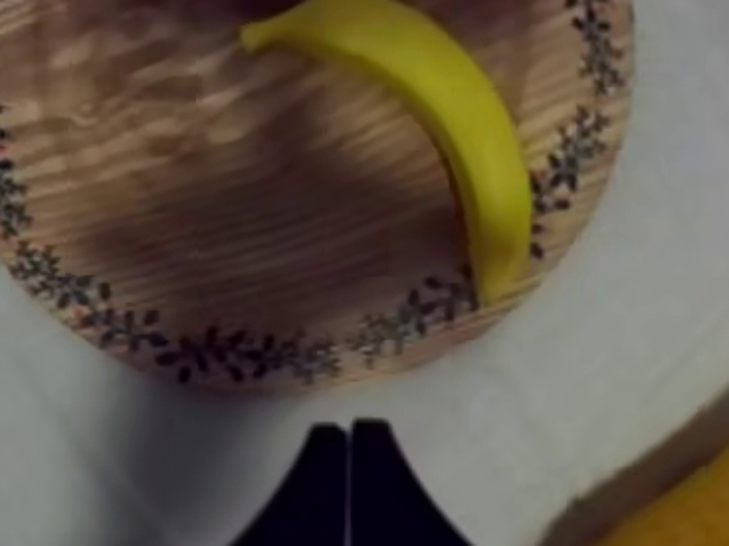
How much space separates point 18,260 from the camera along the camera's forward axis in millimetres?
299

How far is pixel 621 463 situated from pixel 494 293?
123 mm

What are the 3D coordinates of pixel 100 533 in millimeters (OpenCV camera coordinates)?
(-123, 121, 328)

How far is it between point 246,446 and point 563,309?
0.15 metres

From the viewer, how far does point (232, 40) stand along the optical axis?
0.995ft

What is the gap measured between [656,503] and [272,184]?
0.762ft

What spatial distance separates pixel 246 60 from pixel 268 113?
24mm

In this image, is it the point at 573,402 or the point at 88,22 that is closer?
the point at 88,22

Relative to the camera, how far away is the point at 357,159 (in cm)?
31.5

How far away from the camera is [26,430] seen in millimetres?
318

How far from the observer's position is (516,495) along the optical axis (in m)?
0.35

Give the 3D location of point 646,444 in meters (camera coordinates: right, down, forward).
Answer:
(0.137, 0.084, 0.352)

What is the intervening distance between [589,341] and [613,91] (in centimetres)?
11.3

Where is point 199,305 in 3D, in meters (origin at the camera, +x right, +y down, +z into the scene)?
(-0.068, 0.013, 0.311)

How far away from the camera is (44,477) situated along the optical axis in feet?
1.05

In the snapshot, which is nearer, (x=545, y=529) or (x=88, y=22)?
(x=88, y=22)

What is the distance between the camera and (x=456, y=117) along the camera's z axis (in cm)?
27.9

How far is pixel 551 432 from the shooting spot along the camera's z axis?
345 millimetres

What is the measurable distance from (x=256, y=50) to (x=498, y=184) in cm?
11.0

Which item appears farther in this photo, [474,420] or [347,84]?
[474,420]

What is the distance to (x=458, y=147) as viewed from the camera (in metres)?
0.28
